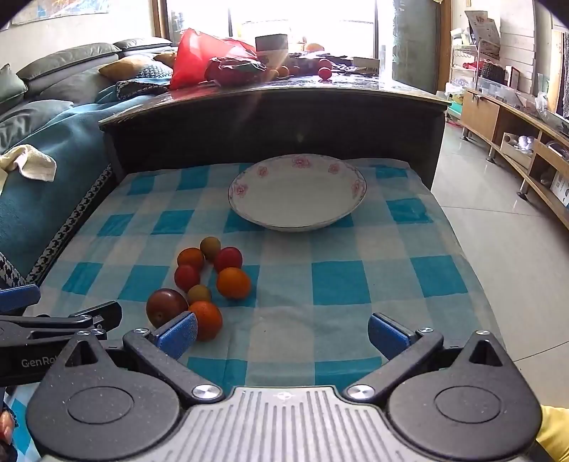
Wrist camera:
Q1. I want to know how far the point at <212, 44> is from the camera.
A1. The depth is 532 mm.

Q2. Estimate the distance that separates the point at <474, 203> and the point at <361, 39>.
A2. 2125 mm

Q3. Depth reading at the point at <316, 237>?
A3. It's roughly 305 mm from the lens.

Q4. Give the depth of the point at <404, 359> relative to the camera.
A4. I'd estimate 69 mm.

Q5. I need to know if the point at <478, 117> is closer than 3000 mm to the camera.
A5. yes

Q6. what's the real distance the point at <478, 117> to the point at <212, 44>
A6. My estimate is 1530 mm.

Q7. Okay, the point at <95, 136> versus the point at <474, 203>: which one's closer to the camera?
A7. The point at <95, 136> is closest.

